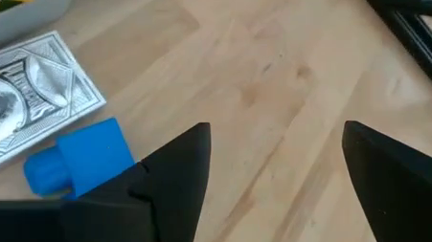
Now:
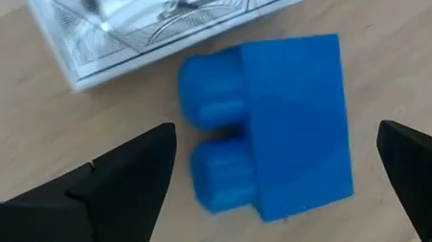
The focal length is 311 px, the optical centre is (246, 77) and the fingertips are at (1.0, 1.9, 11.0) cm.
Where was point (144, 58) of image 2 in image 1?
[7, 155]
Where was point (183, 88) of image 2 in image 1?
[28, 173]
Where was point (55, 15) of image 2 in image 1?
out of view
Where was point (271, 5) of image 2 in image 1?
[86, 110]
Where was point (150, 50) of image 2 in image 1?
[11, 149]
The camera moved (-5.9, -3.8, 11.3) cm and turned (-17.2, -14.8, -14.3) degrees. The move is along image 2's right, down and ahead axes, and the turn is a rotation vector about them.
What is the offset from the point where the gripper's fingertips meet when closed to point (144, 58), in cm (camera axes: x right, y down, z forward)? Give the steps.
Same point in image 1: (7, 155)
Lens distortion: small
Without the rotation = (7, 155) rotated by (17.2, 14.8, 14.3) degrees = (117, 13)
Disparity in y = 13 − 58 = -45 px
Pixels from centre = 13 − 77 = -64 px
Depth = (focal length × move down − pixels from centre × move ahead) ÷ disparity = (311 × (-3.8) − (-64) × 11.3) ÷ (-45) = (-1181.8 − (-723.2)) ÷ (-45) = -458.6 ÷ (-45) = 10.2 cm
Right of the camera = (x − centre x) × depth ÷ focal length = (144 − 246) × 10.2 ÷ 311 = -3.3 cm
Down from the camera = (y − centre y) × depth ÷ focal length = (58 − 77) × 10.2 ÷ 311 = -0.6 cm
Offset = (right, down, depth) − fingertips = (-3.3, -0.6, 10.2) − (1.0, 1.9, 11.0) = (-4.3, -2.5, -0.8) cm
Between the fingers? no
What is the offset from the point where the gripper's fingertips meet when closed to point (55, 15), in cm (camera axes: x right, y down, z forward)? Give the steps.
Same point in image 1: out of view, so can't triangulate
Depth ≈ 9.7 cm
Right of the camera = (x − centre x) × depth ÷ focal length = (55 − 246) × 9.7 ÷ 311 = -6.0 cm
Down from the camera = (y − centre y) × depth ÷ focal length = (15 − 77) × 9.7 ÷ 311 = -1.9 cm
Offset = (right, down, depth) − fingertips = (-6.0, -1.9, 9.7) − (1.0, 1.9, 11.0) = (-7.0, -3.8, -1.3) cm
Between the fingers? no
